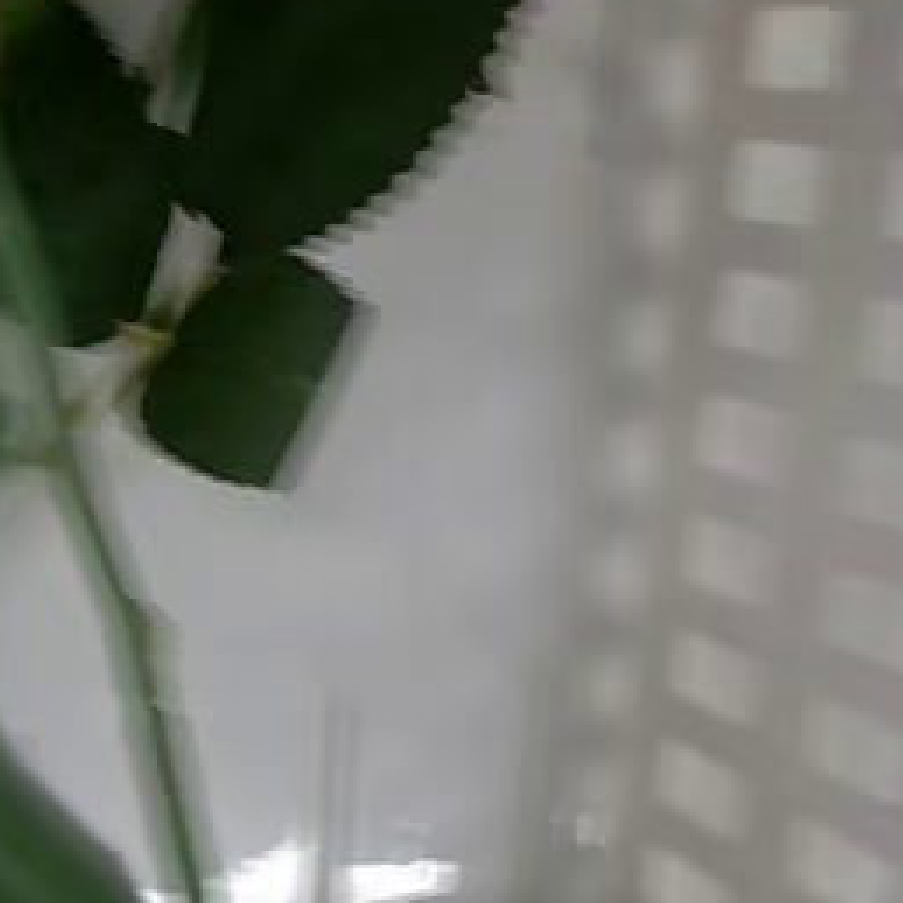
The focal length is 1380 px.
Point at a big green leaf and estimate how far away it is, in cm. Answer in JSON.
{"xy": [96, 190], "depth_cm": 16.9}
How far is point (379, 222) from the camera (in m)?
0.250
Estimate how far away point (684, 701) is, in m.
0.290
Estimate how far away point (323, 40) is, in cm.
16.1
